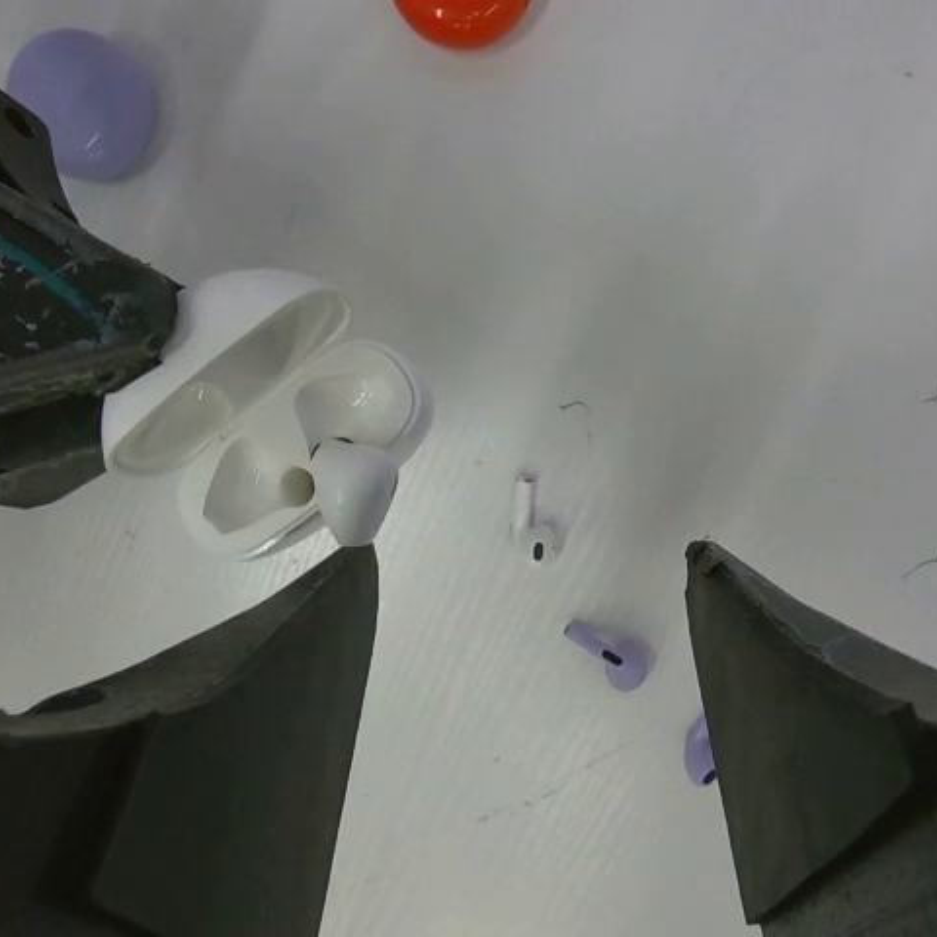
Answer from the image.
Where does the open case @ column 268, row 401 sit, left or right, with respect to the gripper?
left
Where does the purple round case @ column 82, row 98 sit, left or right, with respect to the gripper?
left
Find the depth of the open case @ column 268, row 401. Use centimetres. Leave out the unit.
13
